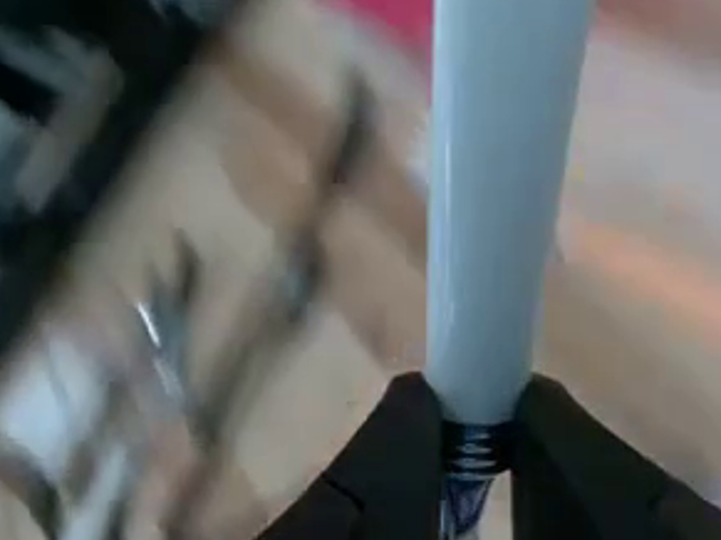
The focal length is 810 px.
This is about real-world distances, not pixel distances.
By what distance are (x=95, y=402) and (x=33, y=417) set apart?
7.6 cm

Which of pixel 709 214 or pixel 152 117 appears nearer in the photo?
pixel 709 214

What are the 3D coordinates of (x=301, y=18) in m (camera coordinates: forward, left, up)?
(0.501, 0.036, 0.156)

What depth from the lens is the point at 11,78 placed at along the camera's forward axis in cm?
57.9

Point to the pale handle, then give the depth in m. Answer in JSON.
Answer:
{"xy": [516, 102], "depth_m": 0.079}

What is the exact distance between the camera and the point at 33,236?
1.939 ft

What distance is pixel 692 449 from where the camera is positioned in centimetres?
25.4

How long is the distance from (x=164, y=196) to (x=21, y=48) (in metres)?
0.153

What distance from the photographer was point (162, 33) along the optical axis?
21.57 inches

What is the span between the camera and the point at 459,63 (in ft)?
0.259

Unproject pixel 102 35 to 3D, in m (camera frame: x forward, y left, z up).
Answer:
(0.541, 0.170, 0.155)

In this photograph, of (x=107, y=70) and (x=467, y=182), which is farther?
(x=107, y=70)

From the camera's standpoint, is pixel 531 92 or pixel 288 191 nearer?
pixel 531 92

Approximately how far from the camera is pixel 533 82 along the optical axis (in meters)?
0.078

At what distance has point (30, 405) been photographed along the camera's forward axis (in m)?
0.561

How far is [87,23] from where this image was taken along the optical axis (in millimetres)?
532

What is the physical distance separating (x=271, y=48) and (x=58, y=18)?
134mm

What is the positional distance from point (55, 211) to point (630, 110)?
42.6 cm
